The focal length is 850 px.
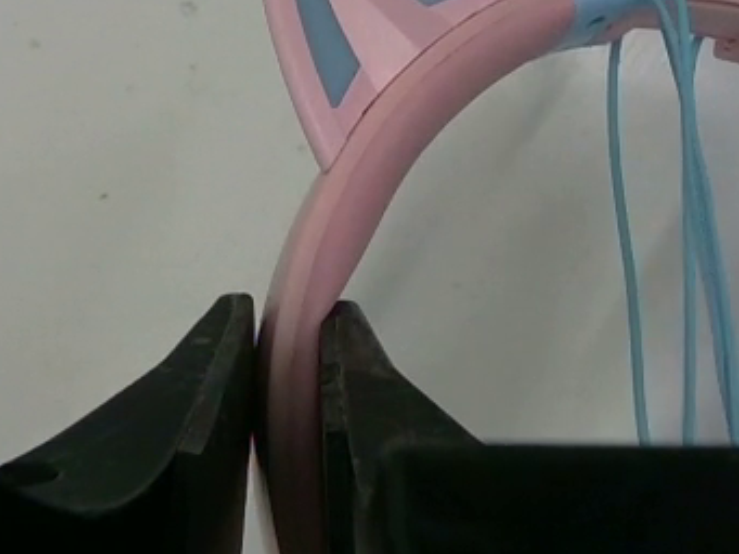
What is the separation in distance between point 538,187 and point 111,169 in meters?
0.197

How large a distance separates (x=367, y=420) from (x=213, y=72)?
0.312 metres

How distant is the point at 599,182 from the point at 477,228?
0.172 feet

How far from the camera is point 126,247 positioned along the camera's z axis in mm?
399

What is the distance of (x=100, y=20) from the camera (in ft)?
1.258

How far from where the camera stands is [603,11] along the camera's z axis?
16.1 cm

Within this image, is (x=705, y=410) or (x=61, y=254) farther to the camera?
(x=61, y=254)

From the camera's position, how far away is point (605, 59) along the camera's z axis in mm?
339

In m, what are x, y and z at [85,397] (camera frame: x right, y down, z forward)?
(-0.141, 0.059, 0.416)

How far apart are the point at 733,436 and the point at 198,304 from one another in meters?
0.231

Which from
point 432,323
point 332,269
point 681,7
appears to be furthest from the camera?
point 432,323

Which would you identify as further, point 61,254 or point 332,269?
point 61,254

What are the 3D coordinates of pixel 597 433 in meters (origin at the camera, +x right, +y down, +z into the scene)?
(0.095, 0.066, 0.366)

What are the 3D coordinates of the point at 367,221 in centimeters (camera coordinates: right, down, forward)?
(-0.1, -0.9, 13.8)

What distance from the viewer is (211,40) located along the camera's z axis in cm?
37.4

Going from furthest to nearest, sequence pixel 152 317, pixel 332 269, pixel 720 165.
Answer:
pixel 152 317 → pixel 720 165 → pixel 332 269

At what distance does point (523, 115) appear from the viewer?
351 mm

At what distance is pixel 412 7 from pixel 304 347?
0.065 m

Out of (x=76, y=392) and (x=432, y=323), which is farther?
(x=76, y=392)

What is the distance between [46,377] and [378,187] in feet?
1.088

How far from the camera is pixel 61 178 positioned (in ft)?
1.314

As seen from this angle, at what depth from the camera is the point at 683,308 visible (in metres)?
0.347

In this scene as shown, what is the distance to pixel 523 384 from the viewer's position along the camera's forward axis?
1.211 feet
